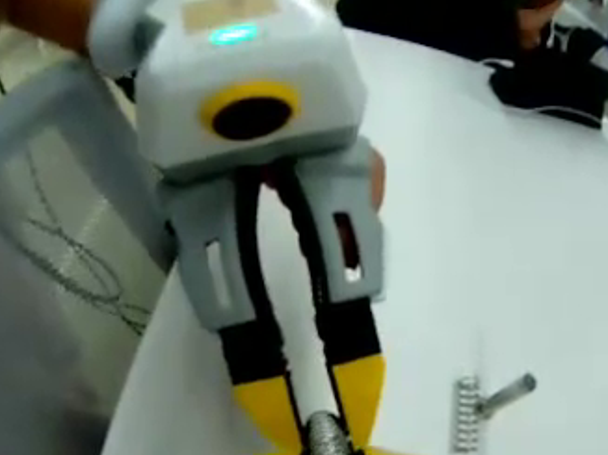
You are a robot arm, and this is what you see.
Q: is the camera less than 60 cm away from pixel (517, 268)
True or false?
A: True
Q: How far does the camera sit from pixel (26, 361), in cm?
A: It's roughly 21 cm from the lens.
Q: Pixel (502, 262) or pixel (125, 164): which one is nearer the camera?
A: Pixel (125, 164), I think.
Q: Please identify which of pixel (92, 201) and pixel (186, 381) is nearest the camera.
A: It's pixel (186, 381).
